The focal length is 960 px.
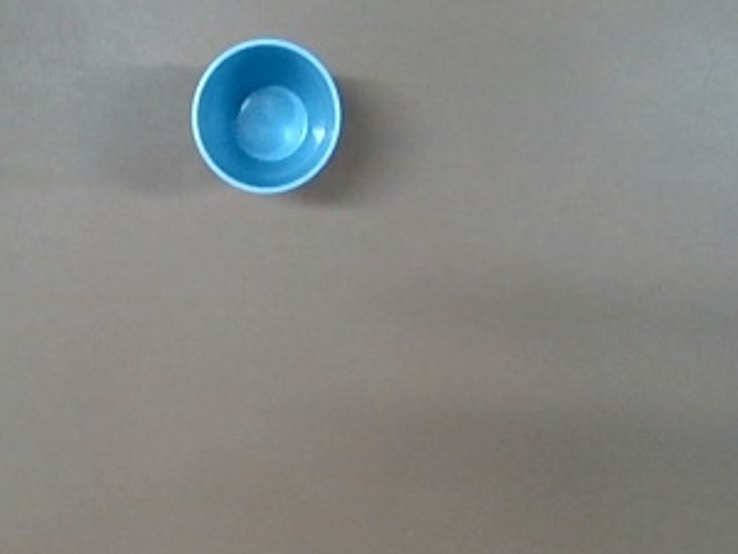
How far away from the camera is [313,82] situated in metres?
0.533

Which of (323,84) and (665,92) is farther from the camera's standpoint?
(665,92)

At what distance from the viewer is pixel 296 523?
637mm

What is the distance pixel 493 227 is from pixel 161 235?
212mm

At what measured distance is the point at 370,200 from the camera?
0.610 metres

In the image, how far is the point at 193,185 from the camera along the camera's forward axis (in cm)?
59.9

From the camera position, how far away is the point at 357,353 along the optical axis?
0.624 metres

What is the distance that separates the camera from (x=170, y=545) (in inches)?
24.86

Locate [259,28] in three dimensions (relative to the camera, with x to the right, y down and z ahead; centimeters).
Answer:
(-6.8, -15.3, 58.9)

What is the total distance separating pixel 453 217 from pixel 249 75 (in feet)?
0.521

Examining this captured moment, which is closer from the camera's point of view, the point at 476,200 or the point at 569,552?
the point at 476,200

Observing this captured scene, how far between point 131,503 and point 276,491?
0.322 feet

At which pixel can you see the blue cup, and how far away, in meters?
(269, 116), 0.592 meters

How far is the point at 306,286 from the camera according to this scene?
0.615 metres

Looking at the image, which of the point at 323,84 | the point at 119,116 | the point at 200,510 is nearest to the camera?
the point at 323,84

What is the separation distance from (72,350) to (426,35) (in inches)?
11.86

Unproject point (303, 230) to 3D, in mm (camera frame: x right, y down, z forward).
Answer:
(-43, -29, 609)

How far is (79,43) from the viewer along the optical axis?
1.901 ft
